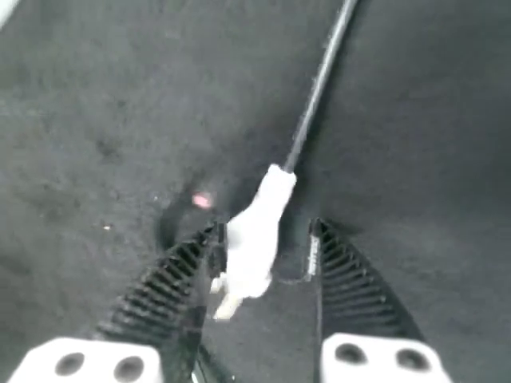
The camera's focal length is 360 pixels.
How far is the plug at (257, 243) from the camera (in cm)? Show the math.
Actual size ≈ 1.7 cm
Edge pixels: (227, 236), (277, 249)
Size in the image = √((277 - 227)² + (249 - 236)²) = 52 px
Distance = focal length × actual size / size in the image = 360 × 1.7 / 52 = 11.8 cm
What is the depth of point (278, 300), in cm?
13.6
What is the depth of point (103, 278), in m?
0.14
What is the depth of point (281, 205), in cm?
11.6
